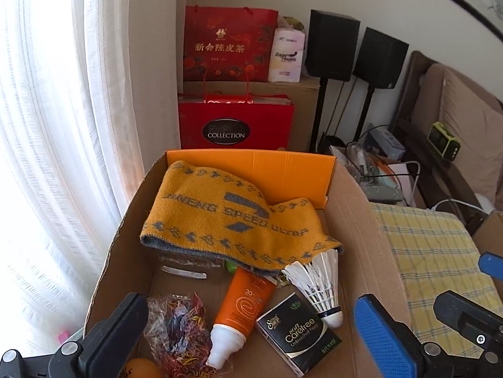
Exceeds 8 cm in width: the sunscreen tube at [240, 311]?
No

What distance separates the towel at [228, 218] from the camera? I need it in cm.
27 cm, roughly.

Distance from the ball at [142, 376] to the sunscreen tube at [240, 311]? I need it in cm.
They're about 11 cm apart.

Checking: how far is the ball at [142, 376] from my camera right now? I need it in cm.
Looks like 17 cm.

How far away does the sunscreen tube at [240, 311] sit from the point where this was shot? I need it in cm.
Depth: 23 cm.

